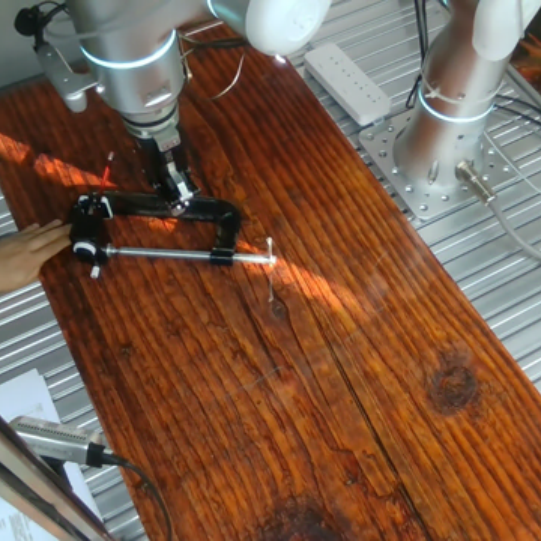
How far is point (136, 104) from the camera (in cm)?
75.6
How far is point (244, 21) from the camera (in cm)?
64.9
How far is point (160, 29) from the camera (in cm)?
69.6
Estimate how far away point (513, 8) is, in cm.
91.6
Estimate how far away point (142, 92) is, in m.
0.74
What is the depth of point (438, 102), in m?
1.09
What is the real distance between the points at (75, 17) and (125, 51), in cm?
5.5
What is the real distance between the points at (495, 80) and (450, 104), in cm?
7.5
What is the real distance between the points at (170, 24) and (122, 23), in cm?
6.9
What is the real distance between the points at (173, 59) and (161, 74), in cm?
2.5
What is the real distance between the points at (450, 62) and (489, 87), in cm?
8.1
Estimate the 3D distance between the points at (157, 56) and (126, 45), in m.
0.04
